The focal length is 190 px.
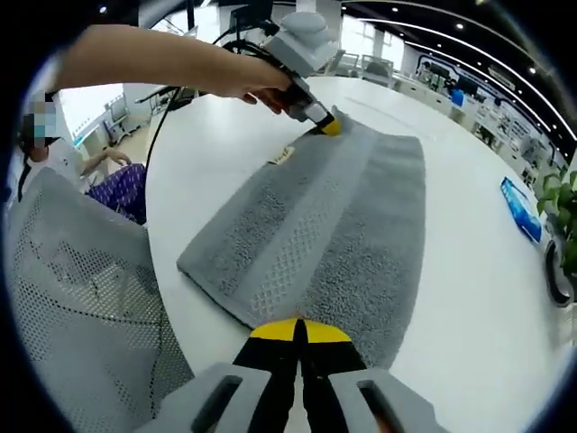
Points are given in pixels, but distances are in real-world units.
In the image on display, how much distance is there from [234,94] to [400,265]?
23.8 centimetres

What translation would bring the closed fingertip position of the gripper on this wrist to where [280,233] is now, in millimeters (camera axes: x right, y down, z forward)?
(-24, -54, 27)

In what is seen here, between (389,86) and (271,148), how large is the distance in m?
2.72

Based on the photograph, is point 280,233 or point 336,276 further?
point 280,233

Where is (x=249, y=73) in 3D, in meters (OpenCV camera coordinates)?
(-0.048, -0.159, 0.138)

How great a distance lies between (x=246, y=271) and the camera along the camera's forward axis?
13.5 centimetres

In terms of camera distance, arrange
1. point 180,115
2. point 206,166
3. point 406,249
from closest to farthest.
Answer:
1. point 406,249
2. point 206,166
3. point 180,115

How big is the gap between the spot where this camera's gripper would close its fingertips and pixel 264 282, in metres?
0.04

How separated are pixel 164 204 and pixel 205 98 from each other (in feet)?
1.95

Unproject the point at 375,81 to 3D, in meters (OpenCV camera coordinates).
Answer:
(1.071, -2.049, 1.832)

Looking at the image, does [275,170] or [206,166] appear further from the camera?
[206,166]

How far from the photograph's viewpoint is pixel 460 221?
188 millimetres

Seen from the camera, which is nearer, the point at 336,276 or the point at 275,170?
the point at 336,276

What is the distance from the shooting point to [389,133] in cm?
32.3

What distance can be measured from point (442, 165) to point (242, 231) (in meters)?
0.37

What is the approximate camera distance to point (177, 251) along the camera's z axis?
0.510 feet

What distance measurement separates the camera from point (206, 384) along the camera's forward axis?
0.04m

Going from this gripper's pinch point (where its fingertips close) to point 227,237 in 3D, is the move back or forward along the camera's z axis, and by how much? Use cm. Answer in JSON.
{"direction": "forward", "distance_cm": 2.7}

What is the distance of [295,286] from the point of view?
0.418 ft

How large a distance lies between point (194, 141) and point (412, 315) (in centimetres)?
40.6

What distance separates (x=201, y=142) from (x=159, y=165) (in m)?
0.09

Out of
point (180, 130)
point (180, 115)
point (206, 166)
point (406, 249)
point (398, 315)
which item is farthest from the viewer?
point (180, 115)

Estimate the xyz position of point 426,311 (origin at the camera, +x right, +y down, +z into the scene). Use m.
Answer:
(0.110, 0.068, 0.124)

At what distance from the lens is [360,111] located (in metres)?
0.40

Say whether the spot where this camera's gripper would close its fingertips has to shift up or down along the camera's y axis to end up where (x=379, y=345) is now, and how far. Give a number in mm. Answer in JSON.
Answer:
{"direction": "down", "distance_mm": 20}

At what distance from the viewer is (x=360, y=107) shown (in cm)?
42.4

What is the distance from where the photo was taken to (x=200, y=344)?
0.360 feet
